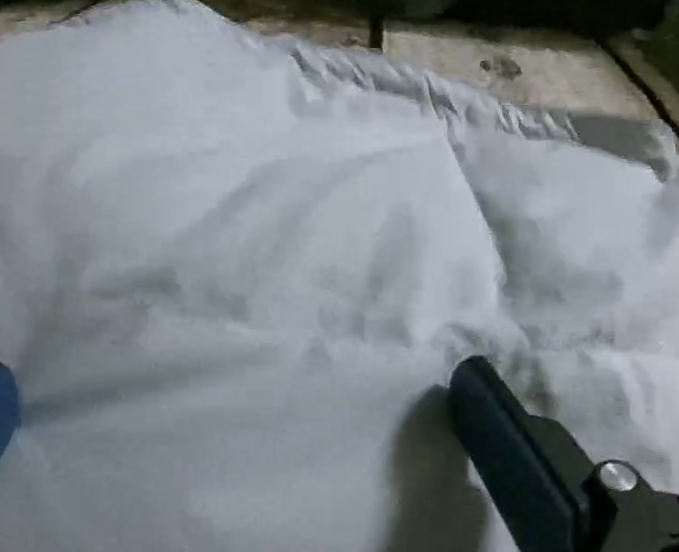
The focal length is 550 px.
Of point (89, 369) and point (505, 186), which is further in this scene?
point (505, 186)

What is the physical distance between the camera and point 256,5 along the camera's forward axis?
62.6 centimetres

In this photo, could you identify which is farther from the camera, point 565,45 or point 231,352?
point 565,45

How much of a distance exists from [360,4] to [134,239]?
587 millimetres

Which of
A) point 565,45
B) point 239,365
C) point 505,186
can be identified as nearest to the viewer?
point 239,365

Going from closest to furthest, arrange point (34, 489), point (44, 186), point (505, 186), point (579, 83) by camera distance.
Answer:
point (34, 489)
point (44, 186)
point (505, 186)
point (579, 83)

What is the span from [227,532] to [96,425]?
0.125ft

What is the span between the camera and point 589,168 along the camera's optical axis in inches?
7.64

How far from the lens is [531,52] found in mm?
563

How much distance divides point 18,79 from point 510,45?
554 millimetres

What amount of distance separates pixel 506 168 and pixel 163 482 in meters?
0.152

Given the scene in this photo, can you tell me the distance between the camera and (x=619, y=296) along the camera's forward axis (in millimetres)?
149

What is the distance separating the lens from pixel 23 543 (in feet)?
0.290

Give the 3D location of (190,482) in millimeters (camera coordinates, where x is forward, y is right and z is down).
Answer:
(105, -29, 44)

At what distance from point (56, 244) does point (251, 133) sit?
7.8 cm

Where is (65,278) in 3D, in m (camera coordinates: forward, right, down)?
(0.131, -0.072, 0.002)

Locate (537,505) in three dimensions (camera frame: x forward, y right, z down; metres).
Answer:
(0.084, 0.035, 0.039)

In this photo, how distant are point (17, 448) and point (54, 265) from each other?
5.3 cm

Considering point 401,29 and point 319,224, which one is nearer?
point 319,224

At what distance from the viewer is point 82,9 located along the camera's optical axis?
0.669m

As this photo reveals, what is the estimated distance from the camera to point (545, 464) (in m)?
0.085

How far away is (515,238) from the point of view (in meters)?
0.164

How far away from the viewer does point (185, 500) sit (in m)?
0.102
